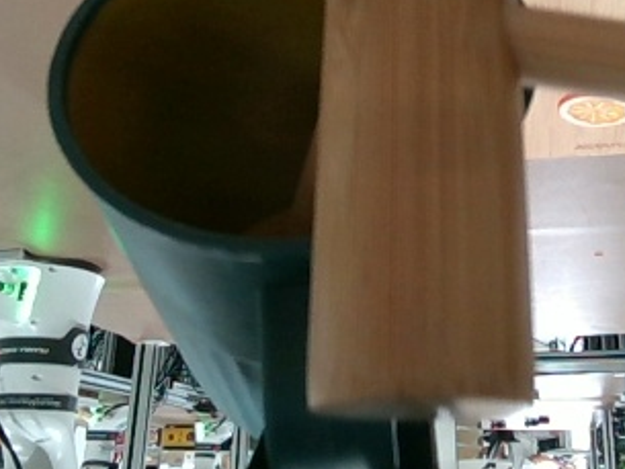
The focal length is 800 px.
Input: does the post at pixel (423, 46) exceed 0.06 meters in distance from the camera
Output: yes
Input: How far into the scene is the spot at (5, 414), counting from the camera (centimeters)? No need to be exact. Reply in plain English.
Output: The camera sees the spot at (5, 414) at a depth of 119 centimeters.
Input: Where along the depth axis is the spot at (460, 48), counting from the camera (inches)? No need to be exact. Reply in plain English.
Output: The spot at (460, 48) is at a depth of 3 inches.
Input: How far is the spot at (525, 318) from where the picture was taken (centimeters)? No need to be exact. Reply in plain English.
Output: The z-distance from the camera to the spot at (525, 318) is 8 centimeters.
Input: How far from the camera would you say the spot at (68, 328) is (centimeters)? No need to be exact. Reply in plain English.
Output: The range from the camera to the spot at (68, 328) is 122 centimeters.
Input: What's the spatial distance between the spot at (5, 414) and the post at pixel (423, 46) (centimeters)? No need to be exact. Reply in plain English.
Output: Measured in 3D, the distance from the spot at (5, 414) to the post at pixel (423, 46) is 122 centimeters.
